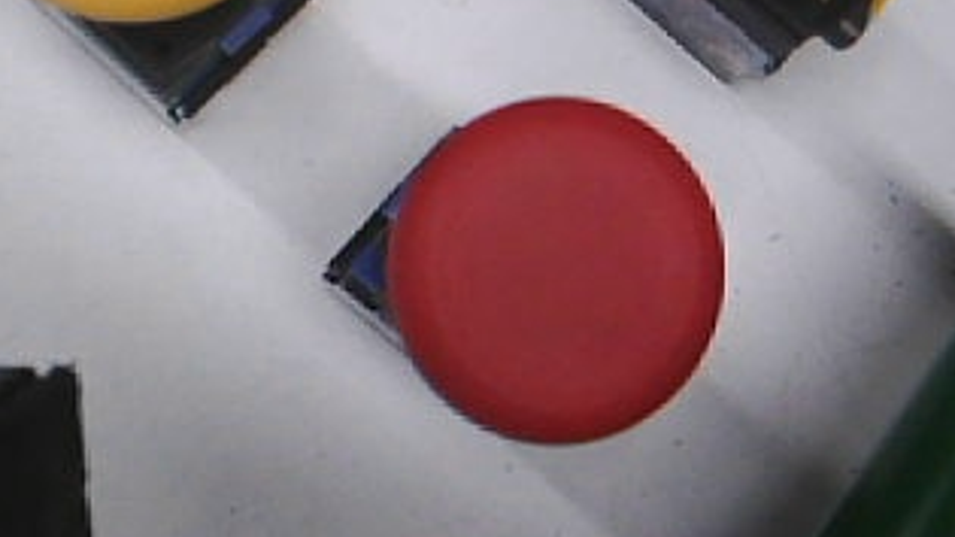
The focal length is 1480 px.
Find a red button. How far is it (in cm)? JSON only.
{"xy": [556, 241], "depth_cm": 16.3}
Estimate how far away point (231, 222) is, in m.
0.228
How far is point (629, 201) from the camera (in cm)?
16.6
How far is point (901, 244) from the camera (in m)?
0.253
